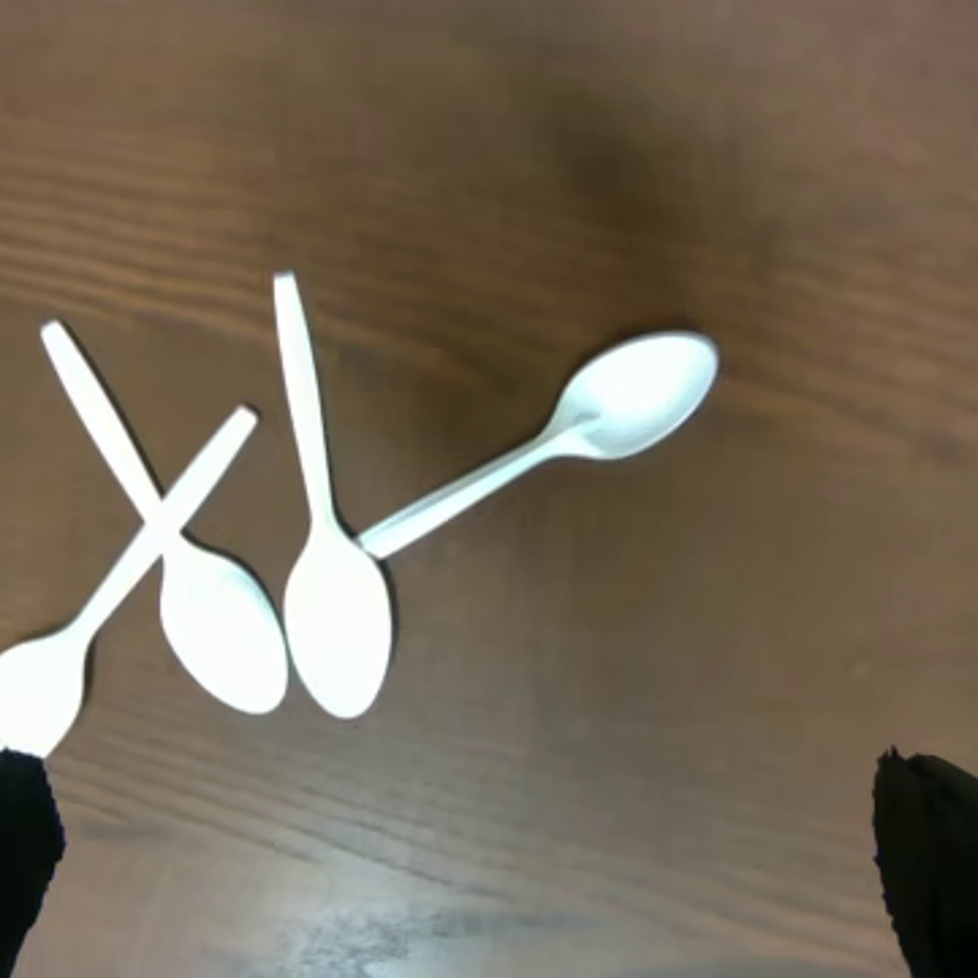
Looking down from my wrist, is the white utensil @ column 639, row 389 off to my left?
No
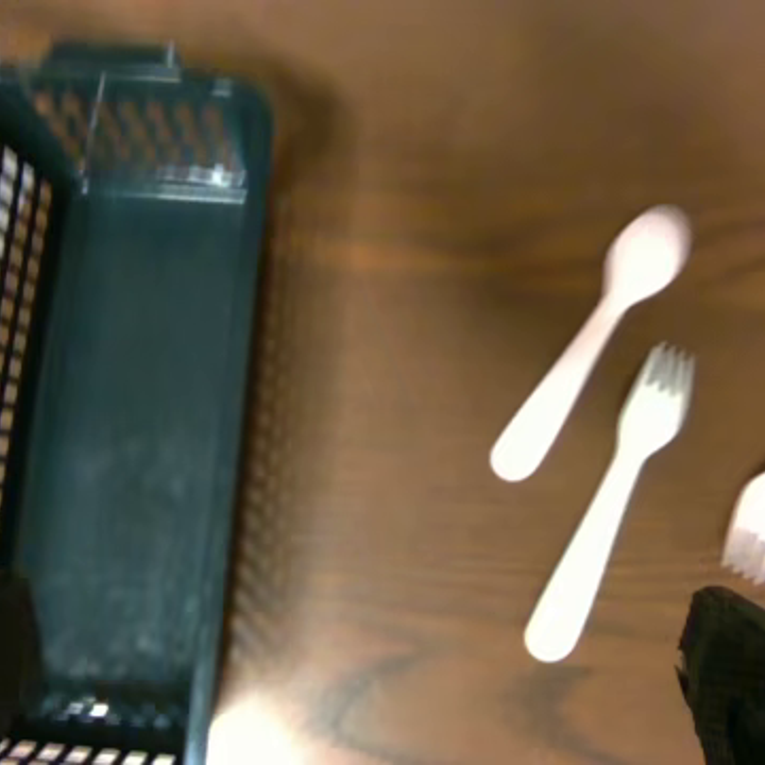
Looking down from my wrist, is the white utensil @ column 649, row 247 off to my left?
No
